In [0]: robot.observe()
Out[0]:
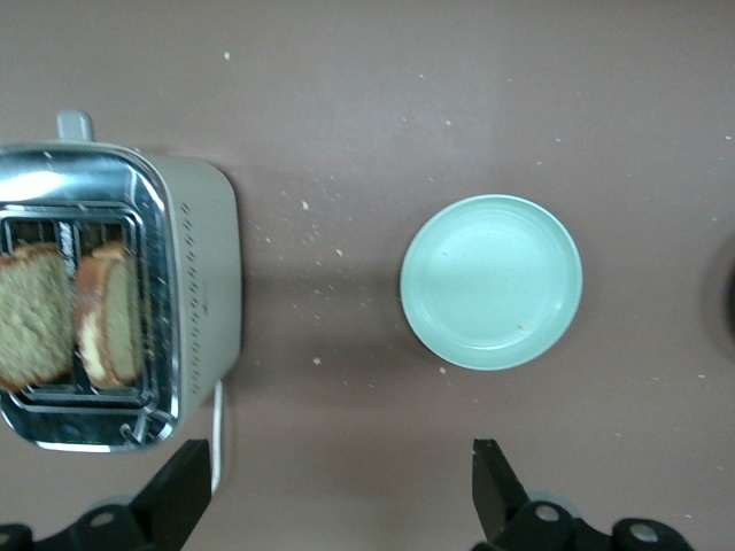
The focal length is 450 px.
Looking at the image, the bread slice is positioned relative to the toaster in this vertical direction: down.
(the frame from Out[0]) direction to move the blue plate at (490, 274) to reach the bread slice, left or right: left
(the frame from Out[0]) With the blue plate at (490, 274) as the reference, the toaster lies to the left in the picture.
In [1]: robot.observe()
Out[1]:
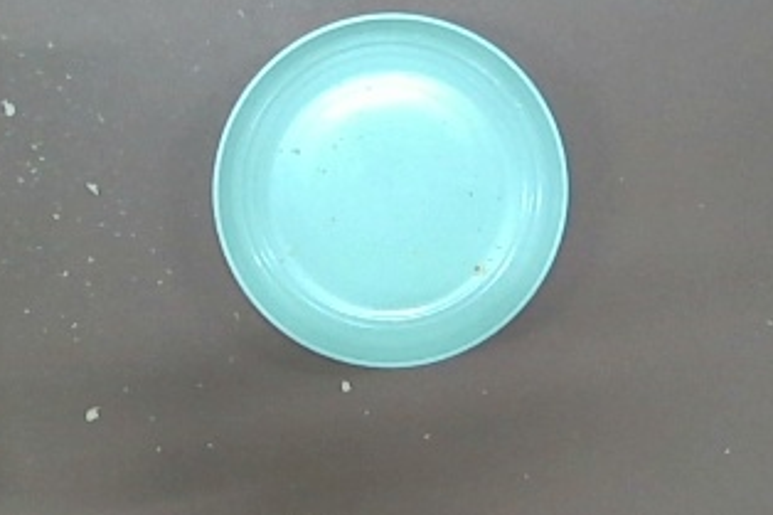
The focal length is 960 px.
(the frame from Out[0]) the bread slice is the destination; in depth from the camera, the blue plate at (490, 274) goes closer
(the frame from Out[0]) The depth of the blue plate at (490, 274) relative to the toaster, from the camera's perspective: farther.
